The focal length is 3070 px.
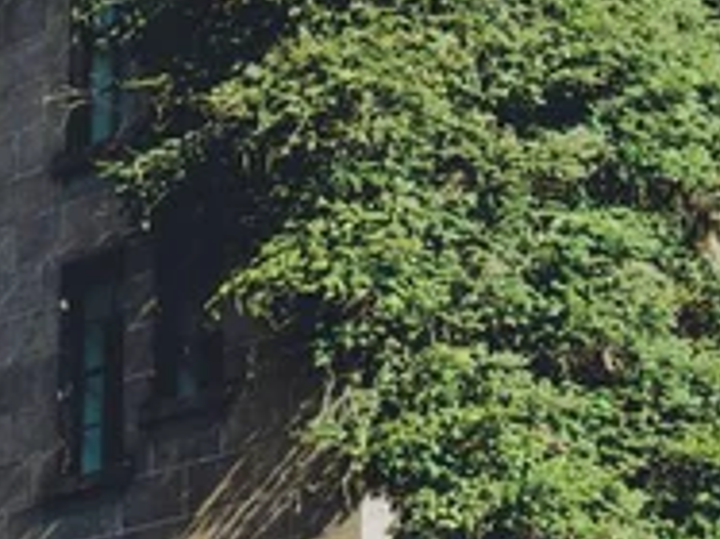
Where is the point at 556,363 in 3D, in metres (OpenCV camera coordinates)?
(1.30, 0.62, 20.37)

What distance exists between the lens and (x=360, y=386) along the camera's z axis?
65.2 ft

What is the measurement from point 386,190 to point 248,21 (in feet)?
5.35

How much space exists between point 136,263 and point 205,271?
81 cm

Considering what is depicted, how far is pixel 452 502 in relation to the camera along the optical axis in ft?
64.7

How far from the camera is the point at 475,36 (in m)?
20.3

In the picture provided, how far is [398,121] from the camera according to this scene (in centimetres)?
1995

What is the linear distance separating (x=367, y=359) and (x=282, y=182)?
131cm

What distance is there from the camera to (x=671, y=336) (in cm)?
2059

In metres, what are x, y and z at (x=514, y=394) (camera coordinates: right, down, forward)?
(0.99, 0.80, 19.78)

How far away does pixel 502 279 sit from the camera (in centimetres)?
2001

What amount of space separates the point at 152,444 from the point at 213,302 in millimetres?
1716

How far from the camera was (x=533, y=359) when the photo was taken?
66.4 feet

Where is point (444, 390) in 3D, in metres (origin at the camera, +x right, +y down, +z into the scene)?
(0.54, 0.77, 19.67)

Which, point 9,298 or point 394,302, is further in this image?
point 9,298

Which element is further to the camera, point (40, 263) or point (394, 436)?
point (40, 263)

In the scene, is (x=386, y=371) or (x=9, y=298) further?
(x=9, y=298)

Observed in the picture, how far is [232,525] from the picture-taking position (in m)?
20.7

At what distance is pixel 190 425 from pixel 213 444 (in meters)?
0.30

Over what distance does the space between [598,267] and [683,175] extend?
0.91 m

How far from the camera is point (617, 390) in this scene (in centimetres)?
2035
